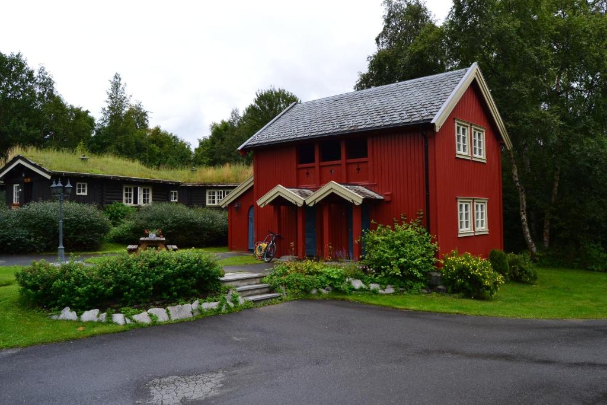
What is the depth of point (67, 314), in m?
8.141
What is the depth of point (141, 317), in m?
8.172
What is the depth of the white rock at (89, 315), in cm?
809.4
